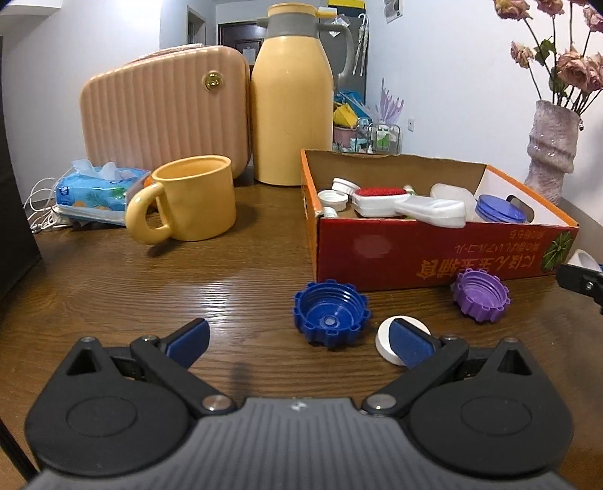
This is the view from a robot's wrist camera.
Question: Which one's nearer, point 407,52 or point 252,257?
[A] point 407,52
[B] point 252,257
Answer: B

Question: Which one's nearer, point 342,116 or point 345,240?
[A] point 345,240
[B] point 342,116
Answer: A

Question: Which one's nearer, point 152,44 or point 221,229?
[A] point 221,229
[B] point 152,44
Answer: A

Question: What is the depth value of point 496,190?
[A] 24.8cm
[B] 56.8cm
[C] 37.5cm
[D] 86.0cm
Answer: C

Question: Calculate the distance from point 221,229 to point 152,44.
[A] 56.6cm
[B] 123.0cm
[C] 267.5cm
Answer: C

